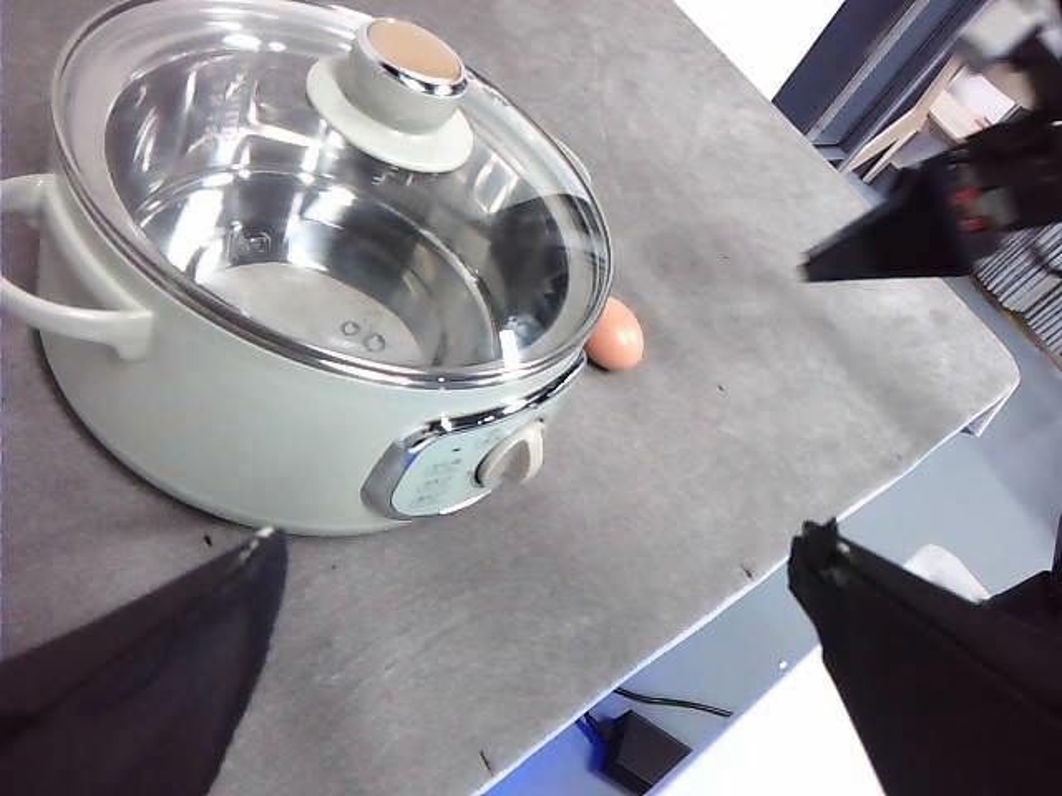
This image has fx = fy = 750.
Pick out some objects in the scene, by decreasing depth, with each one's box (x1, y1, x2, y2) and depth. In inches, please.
1. brown egg: [584, 297, 644, 370], 20.9 in
2. glass pot lid: [53, 0, 611, 385], 12.3 in

